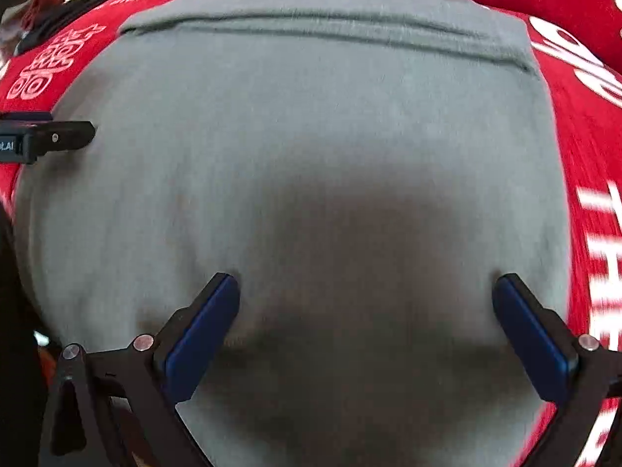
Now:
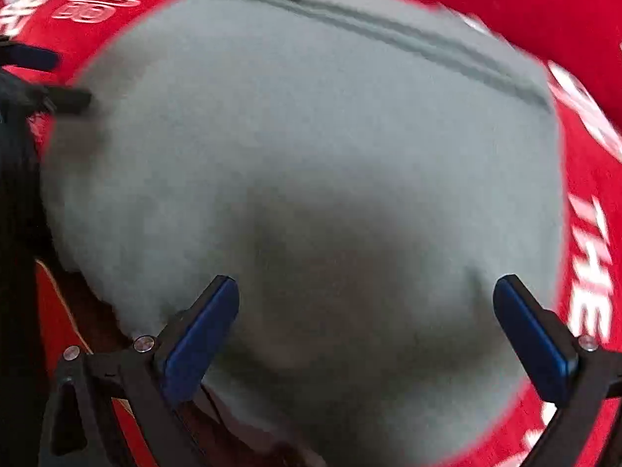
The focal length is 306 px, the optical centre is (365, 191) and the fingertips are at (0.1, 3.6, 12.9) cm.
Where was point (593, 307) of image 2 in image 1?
[616, 301]
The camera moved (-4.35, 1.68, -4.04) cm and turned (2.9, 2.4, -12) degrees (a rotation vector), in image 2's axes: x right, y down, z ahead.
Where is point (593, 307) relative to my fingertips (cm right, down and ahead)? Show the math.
Same point in image 1: (616, 301)
Lens distortion: too large to triangulate
Estimated depth: about 14.1 cm
Right of the camera: about 14.3 cm
Down from the camera: about 7.3 cm
Offset = (right, down, depth) - fingertips = (14.3, 7.3, 14.1) - (0.1, 3.6, 12.9) = (14.2, 3.7, 1.2) cm
Is that point where the fingertips would close? no
